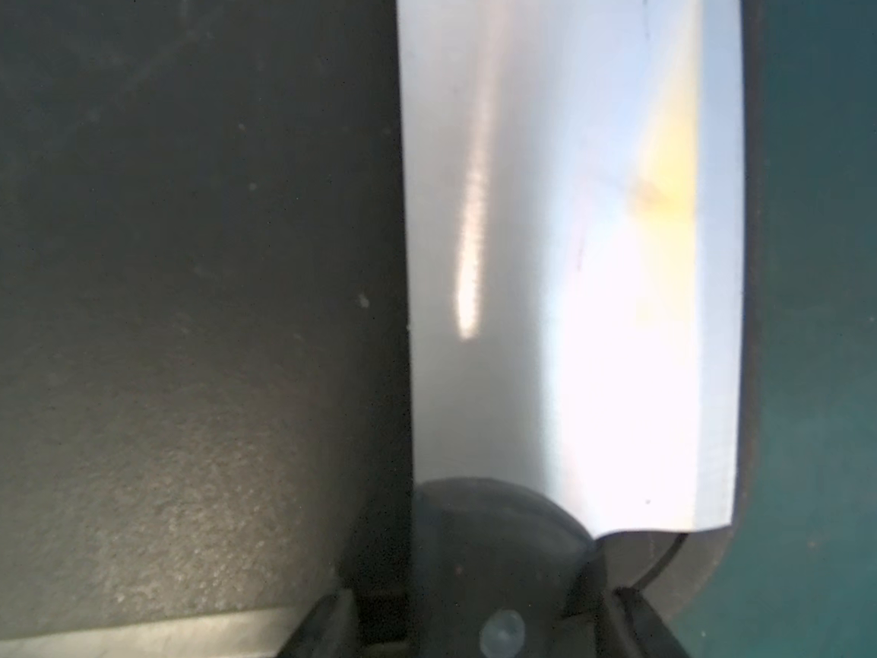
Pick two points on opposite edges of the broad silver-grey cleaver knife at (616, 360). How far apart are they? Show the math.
Physical size ≈ 6.8 cm
Edge pixels: (412, 362), (740, 360)
Size in the image = √((740 - 412)² + (362 - 360)²) = 328 px
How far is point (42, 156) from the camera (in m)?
0.088
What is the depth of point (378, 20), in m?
0.094
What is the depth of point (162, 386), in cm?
9.3
